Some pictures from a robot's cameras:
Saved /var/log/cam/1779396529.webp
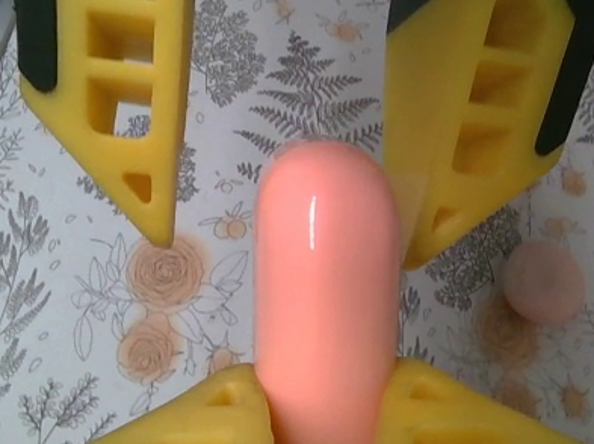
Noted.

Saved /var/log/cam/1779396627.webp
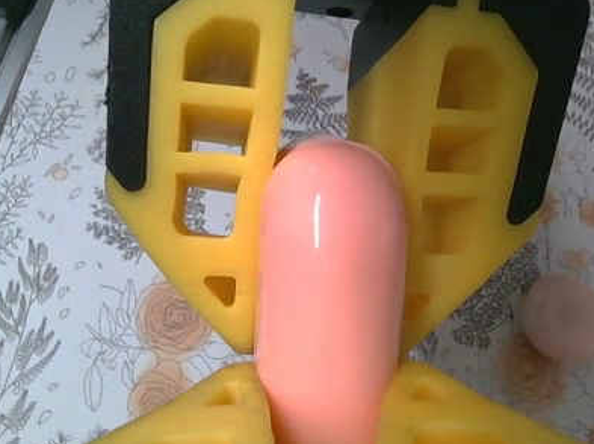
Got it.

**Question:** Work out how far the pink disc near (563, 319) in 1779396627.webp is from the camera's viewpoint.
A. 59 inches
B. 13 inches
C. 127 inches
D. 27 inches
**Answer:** B

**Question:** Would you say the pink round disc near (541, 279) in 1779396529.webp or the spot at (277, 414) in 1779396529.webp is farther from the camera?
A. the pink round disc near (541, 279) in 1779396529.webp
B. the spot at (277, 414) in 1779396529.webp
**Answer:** A

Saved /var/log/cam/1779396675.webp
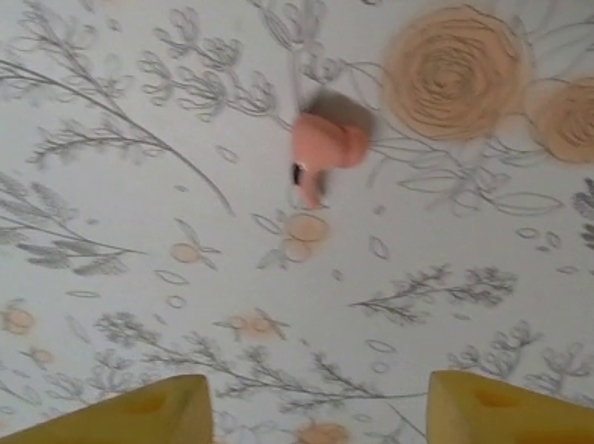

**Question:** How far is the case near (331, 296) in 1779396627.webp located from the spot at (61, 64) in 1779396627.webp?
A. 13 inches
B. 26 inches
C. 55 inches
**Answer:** A

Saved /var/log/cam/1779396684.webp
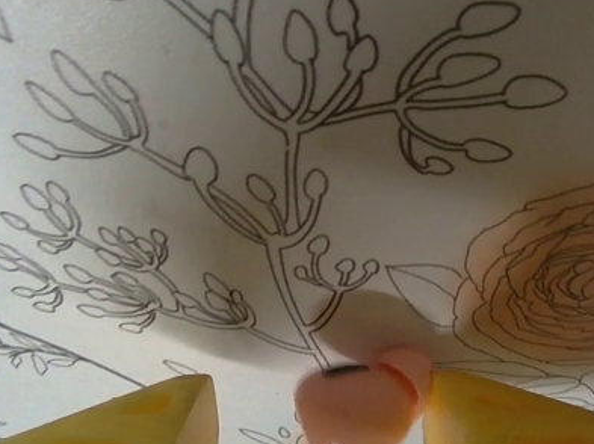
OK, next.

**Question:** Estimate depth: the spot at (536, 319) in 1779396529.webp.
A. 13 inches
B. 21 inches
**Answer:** A

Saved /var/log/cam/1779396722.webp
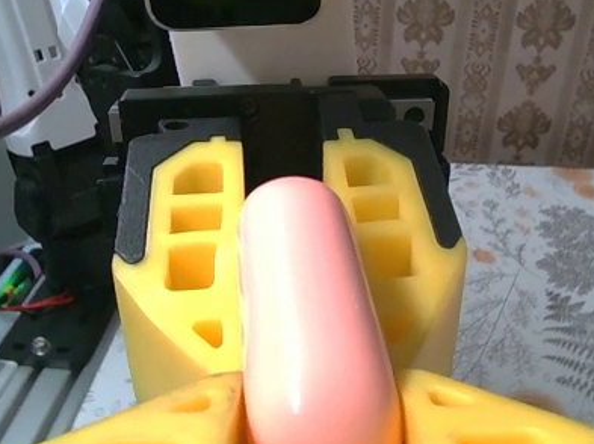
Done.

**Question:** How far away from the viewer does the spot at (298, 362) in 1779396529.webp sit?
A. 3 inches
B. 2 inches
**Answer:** A

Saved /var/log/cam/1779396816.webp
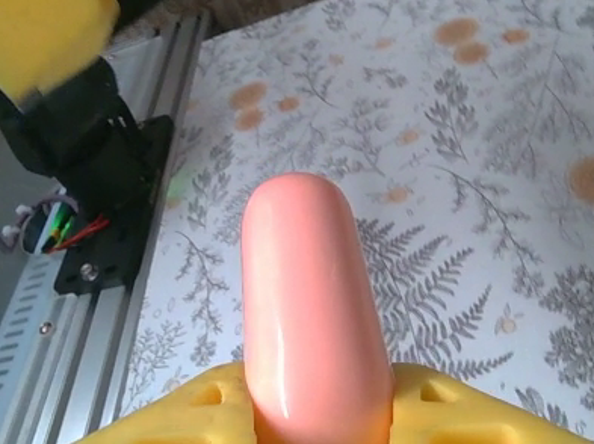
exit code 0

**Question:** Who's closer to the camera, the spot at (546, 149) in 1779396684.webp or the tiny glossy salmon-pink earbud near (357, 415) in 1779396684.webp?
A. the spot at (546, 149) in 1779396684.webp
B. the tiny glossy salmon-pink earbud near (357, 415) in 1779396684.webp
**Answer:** A

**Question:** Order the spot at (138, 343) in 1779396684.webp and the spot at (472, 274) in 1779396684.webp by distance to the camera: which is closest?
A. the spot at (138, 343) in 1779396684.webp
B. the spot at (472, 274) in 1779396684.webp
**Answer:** B

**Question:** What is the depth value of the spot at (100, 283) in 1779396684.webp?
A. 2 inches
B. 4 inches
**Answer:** B

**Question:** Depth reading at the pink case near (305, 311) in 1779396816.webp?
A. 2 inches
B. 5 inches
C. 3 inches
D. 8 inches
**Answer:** C

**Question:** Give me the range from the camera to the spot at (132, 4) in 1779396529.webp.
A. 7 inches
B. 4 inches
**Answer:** B

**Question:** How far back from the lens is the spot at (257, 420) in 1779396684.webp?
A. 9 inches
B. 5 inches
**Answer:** B

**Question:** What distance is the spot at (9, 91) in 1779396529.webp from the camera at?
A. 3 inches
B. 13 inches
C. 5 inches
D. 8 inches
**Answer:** B

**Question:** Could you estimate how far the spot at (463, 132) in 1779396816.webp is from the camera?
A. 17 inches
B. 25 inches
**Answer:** A

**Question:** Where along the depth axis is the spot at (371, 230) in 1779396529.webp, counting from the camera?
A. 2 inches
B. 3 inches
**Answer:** B

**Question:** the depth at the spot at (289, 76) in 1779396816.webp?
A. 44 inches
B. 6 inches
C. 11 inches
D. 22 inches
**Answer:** D

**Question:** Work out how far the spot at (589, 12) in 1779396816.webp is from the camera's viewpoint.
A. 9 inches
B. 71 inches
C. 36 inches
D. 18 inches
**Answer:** D

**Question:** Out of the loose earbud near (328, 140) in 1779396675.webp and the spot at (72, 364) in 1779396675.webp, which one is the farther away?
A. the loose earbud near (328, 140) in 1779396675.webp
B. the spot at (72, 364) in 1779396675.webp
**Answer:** B

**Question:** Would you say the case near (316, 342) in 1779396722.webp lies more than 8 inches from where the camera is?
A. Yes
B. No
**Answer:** B

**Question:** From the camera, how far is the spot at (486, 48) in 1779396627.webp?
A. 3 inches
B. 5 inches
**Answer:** A

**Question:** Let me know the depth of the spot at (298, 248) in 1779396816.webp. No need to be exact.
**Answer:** 4 inches

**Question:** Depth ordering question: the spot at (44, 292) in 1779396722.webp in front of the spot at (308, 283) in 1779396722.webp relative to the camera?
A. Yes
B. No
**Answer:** B

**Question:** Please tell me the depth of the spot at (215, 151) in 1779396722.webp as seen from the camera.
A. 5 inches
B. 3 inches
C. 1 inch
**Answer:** A

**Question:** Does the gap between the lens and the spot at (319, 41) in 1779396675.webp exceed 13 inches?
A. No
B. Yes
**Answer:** A

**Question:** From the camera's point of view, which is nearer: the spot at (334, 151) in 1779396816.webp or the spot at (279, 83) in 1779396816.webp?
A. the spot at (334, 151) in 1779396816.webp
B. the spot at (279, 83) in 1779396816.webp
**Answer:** A

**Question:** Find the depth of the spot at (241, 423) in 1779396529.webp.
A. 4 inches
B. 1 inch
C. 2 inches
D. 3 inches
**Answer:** D

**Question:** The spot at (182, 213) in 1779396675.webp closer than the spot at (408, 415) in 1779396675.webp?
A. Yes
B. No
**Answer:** A

